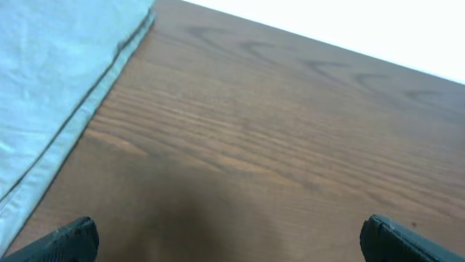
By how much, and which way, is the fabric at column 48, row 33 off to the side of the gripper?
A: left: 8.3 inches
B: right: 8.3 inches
A: left: 8.3 inches
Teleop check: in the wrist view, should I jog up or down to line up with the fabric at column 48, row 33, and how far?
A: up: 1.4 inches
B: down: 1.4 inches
A: up: 1.4 inches
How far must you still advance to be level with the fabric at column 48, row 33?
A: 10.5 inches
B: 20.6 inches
A: 10.5 inches
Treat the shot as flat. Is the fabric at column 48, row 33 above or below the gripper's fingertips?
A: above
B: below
A: above
